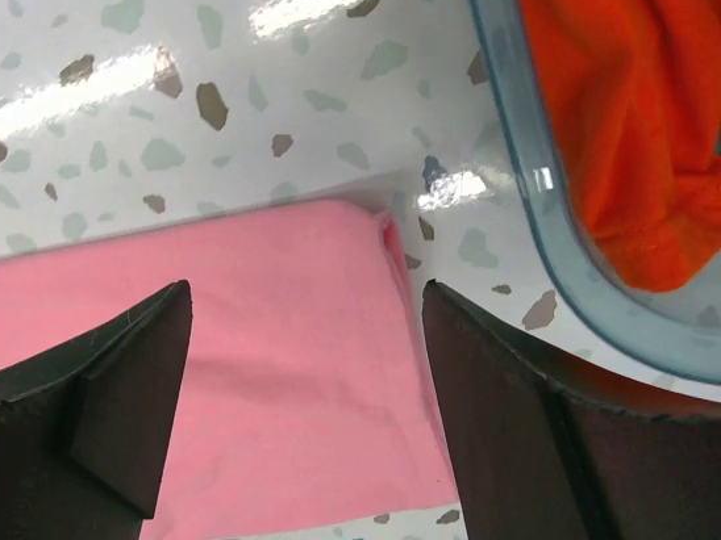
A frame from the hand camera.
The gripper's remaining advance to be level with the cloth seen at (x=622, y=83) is 5.1 cm.
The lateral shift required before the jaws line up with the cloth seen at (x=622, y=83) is 9.5 cm to the right.
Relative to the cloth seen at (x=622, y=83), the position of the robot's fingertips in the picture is lower.
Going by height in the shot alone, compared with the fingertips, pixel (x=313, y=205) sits higher.
